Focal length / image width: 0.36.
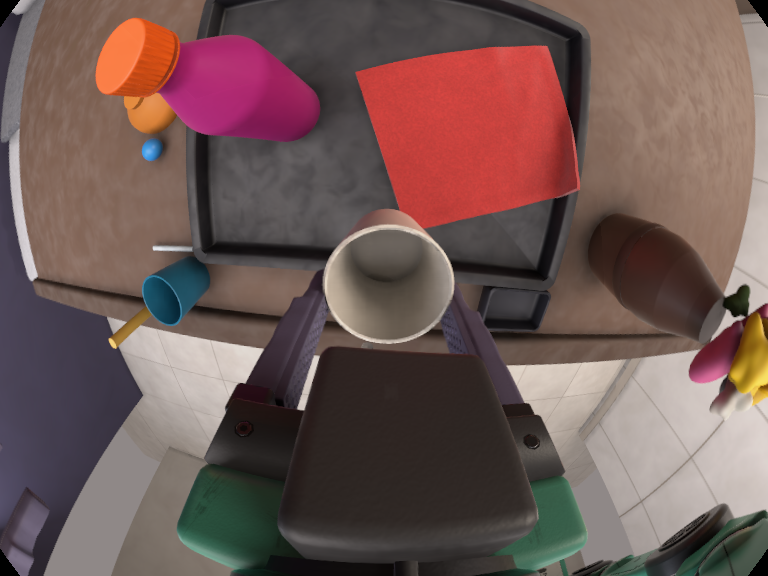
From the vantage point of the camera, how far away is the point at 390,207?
28.5 cm

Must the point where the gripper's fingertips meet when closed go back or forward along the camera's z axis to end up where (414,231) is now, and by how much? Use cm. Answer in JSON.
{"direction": "back", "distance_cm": 4.7}

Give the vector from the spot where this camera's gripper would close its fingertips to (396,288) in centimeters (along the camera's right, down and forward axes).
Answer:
(0.7, 0.1, 2.4)

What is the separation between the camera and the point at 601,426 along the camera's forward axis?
1541 mm

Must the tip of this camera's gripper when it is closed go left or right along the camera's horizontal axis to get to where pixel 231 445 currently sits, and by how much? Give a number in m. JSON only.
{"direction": "left", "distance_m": 0.034}

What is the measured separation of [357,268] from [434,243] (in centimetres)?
8.4

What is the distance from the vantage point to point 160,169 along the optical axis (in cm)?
26.1

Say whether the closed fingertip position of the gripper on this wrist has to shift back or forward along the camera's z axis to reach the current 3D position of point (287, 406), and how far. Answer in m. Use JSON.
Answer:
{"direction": "back", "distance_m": 0.090}

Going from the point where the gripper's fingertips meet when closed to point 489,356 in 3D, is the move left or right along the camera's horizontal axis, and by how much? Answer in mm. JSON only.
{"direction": "right", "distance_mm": 39}

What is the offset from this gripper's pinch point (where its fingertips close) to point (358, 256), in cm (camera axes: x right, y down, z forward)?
(-1.9, -2.1, 2.4)

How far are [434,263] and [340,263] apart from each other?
55 mm

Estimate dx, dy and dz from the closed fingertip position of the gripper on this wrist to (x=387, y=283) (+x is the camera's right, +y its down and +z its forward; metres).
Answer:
(0.001, -0.002, 0.032)

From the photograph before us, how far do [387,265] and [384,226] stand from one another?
77 mm

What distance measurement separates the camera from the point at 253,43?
101 millimetres

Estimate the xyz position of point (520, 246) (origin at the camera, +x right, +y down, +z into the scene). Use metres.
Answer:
(0.161, -0.049, 0.302)

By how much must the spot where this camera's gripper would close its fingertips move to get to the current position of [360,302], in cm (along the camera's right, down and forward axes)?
(-1.6, 1.0, 0.1)

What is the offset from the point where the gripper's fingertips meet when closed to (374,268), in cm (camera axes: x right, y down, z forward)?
(-0.8, -1.3, 2.8)

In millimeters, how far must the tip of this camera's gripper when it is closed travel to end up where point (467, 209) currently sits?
163

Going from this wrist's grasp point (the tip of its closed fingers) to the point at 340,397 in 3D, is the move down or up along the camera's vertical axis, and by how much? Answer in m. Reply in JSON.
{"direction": "down", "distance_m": 0.017}

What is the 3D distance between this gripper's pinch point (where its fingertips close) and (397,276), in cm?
3.3
